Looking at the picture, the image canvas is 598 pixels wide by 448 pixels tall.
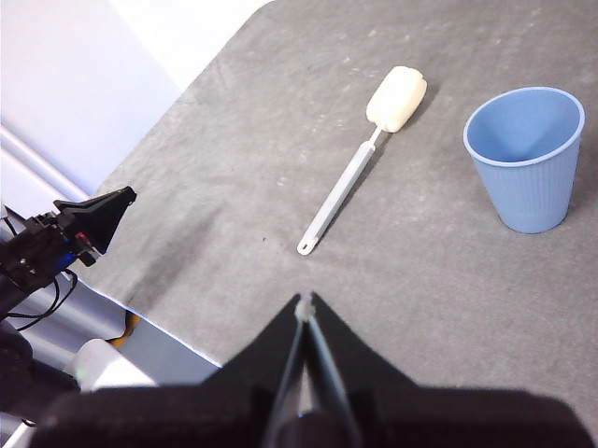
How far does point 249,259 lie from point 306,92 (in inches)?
12.41

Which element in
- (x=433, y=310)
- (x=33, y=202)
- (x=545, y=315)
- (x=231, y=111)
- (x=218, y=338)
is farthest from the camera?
(x=33, y=202)

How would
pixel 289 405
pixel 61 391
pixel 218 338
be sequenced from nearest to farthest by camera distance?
pixel 289 405 < pixel 218 338 < pixel 61 391

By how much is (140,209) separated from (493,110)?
0.567 meters

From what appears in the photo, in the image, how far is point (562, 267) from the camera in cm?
34.6

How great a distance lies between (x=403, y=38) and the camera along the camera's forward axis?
649 millimetres

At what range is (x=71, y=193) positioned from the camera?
1354 millimetres

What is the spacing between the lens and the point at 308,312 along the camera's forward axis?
0.374 ft

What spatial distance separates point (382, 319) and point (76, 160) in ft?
4.194

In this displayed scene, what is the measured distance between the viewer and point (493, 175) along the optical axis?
316 millimetres

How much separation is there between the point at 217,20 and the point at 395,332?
40.66 inches

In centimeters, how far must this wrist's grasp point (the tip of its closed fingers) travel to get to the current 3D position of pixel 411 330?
26.5

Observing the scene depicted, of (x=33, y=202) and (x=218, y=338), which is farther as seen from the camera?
(x=33, y=202)

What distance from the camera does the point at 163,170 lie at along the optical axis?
0.753 metres

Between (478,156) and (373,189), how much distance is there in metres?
0.186

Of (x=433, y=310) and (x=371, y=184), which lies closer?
(x=433, y=310)

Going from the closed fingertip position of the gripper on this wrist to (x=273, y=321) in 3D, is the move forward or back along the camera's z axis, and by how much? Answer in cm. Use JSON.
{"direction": "back", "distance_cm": 2.5}

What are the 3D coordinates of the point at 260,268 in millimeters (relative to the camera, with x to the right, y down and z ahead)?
(-55, 54, 501)

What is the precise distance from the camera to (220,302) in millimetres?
498

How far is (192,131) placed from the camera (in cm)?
79.1

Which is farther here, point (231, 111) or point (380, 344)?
point (231, 111)

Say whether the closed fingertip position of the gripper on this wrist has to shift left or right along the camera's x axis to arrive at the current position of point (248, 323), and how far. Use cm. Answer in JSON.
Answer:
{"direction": "left", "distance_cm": 6.4}

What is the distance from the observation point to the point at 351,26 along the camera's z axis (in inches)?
29.41

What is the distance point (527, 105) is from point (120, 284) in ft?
1.811

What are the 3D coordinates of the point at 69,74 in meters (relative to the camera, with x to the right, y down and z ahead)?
(-0.698, -0.439, 1.247)

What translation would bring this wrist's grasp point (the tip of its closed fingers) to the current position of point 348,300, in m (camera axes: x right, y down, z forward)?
(0.042, 0.051, 0.286)

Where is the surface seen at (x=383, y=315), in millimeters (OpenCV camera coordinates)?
(72, 86, 393)
